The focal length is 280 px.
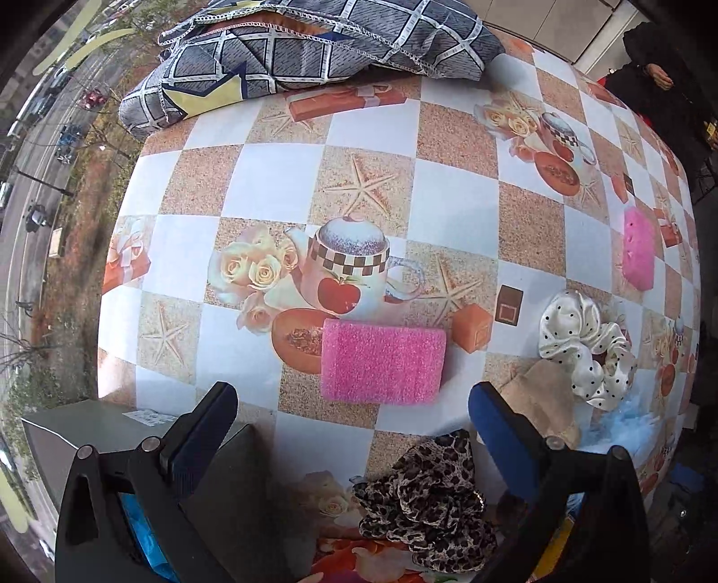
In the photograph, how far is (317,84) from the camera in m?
0.16

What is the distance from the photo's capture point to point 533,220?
6.58 inches

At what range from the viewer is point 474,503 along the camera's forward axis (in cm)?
13.7

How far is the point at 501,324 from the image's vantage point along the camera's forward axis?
6.52 inches

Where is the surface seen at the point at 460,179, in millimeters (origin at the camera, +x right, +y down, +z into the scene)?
(77, -90, 170)

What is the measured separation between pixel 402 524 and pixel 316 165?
24.5cm

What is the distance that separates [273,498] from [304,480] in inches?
1.36

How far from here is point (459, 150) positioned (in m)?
0.17

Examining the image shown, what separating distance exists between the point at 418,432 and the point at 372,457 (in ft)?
0.11

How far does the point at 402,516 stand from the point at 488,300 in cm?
15.2

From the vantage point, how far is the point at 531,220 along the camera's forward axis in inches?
6.58

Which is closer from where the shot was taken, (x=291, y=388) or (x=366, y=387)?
(x=366, y=387)

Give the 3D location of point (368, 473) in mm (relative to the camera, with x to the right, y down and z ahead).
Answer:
(11, 116, 166)

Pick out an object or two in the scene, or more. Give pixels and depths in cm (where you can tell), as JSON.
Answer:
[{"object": "leopard-print scrunchie", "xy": [431, 498], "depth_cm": 13.2}, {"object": "checked tablecloth", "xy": [453, 202], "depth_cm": 17.0}, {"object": "pink sponge", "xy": [384, 361], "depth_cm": 14.7}, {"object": "grey box", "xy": [90, 431]}, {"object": "grey checked pillow", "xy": [314, 50]}]

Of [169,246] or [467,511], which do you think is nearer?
[467,511]

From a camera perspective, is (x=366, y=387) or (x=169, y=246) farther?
(x=169, y=246)

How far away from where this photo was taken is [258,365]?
0.562 ft

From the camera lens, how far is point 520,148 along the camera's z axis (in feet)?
0.56
